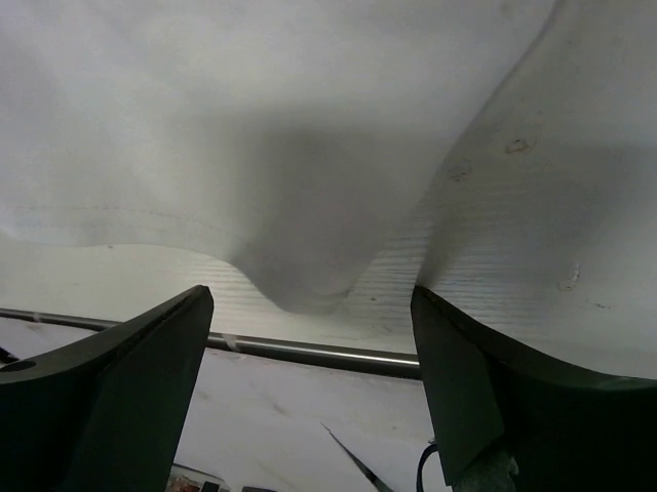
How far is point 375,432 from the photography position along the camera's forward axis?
0.26m

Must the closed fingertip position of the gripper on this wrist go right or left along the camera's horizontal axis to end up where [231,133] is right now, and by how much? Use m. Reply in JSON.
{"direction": "left", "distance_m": 0.021}

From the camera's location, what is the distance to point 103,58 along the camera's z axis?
0.350 ft

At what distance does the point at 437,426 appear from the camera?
0.12 metres

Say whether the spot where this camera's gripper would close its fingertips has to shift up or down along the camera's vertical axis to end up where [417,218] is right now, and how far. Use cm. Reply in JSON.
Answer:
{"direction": "up", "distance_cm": 2.6}

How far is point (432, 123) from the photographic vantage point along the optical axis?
96 millimetres

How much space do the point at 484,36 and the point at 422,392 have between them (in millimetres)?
166

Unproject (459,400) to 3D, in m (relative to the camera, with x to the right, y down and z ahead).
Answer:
(0.032, 0.036, 0.098)

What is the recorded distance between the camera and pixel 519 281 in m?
0.13

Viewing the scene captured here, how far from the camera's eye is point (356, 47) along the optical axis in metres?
0.09

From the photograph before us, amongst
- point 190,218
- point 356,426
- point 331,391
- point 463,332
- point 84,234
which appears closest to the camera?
point 463,332

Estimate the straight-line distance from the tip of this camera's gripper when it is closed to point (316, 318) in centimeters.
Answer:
3.1

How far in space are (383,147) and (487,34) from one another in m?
0.04

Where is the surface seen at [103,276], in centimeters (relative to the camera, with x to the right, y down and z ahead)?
(-11.5, 1.2, 20.3)

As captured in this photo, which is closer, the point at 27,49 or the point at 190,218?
the point at 27,49

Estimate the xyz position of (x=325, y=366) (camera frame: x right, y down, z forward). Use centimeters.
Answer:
(-0.1, 5.8, 20.5)

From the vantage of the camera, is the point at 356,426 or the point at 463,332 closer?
the point at 463,332

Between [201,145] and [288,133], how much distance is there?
0.03 m

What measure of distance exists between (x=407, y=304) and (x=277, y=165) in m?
0.07

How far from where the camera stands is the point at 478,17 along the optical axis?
7.7 centimetres

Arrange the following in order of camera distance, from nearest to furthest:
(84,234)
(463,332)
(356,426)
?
(463,332) → (84,234) → (356,426)

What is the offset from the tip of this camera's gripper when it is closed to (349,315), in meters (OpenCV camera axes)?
(0.015, 0.010, 0.019)

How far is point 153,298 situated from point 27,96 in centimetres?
11.0

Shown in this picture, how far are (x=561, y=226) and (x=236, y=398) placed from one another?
0.808 feet

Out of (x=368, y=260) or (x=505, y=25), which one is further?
(x=368, y=260)

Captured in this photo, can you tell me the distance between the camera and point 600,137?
0.289 feet

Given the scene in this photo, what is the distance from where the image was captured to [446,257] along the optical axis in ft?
0.42
